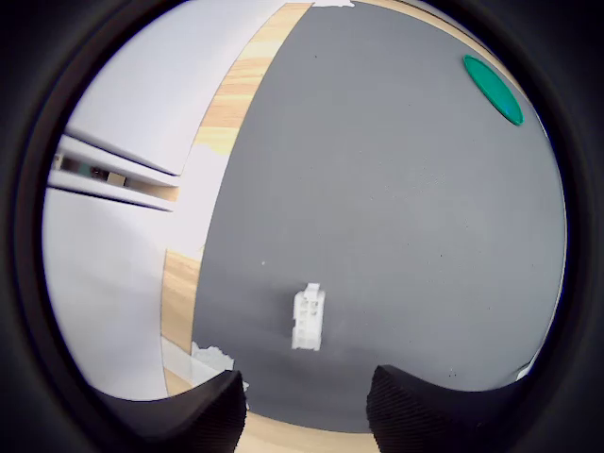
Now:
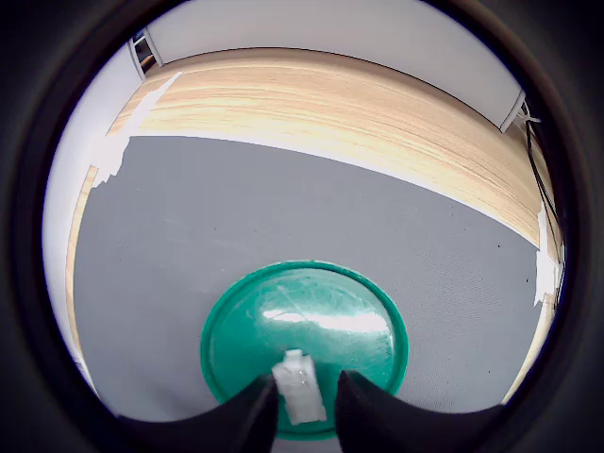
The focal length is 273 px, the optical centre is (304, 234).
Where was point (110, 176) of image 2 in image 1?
[343, 5]
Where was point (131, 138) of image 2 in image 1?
[348, 0]
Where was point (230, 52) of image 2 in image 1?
out of view
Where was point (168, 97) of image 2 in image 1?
out of view
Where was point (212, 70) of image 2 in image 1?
out of view
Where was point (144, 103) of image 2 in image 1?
out of view
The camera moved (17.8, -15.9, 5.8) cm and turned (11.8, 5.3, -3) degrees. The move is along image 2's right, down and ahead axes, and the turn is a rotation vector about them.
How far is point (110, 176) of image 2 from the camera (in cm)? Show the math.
Match in image 1: (343, 5)
Lens distortion: too large to triangulate
Depth ~ 13.0 cm
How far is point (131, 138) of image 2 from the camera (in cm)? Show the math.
Match in image 1: (348, 0)
Lens distortion: too large to triangulate
Depth ~ 13.8 cm
